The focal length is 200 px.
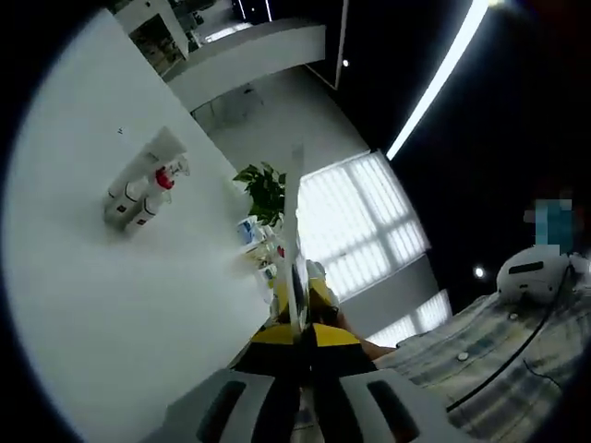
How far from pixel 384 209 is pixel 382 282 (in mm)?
1004

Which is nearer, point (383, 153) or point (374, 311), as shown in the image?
point (374, 311)

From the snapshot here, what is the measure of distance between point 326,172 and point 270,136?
3.320 ft

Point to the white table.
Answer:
(111,305)

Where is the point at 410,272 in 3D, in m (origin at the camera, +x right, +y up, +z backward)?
(1.519, -0.560, -2.468)

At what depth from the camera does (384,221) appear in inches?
99.54

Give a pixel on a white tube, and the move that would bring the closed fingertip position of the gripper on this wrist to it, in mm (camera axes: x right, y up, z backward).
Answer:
(159, 151), offset (-207, 169, -81)

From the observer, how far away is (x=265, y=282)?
3.311 ft

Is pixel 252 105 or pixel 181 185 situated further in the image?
pixel 252 105

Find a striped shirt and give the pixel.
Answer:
[489, 355]

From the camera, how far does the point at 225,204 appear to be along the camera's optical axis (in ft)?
3.072

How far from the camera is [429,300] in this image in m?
2.438

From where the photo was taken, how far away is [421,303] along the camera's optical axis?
7.969 ft

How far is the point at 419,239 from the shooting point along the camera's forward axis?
2.524 m

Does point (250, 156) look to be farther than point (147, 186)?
Yes

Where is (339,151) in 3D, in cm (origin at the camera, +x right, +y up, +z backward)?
(50.4, 118.2, -261.7)

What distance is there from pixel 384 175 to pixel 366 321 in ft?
6.844

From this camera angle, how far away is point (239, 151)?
2.585 meters

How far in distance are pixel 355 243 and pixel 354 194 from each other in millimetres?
665

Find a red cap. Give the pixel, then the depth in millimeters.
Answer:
(163, 179), 247 millimeters

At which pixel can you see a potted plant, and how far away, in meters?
[263,189], 1.024 meters

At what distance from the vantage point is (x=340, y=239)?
2.497 meters
